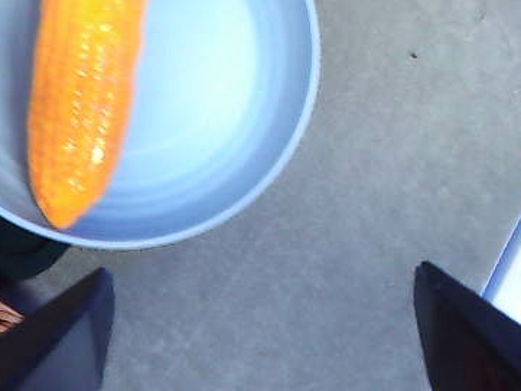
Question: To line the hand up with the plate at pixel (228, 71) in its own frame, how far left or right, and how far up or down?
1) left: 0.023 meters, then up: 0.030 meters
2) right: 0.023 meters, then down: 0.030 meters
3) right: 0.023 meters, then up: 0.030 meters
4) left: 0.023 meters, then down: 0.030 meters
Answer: 4) left: 0.023 meters, then down: 0.030 meters

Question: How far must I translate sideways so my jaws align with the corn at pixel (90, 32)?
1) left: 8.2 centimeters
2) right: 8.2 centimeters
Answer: 1) left: 8.2 centimeters

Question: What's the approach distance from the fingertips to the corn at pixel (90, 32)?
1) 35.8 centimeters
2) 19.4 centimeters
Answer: 2) 19.4 centimeters

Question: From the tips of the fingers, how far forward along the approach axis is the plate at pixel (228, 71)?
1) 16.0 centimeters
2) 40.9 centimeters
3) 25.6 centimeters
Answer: 3) 25.6 centimeters

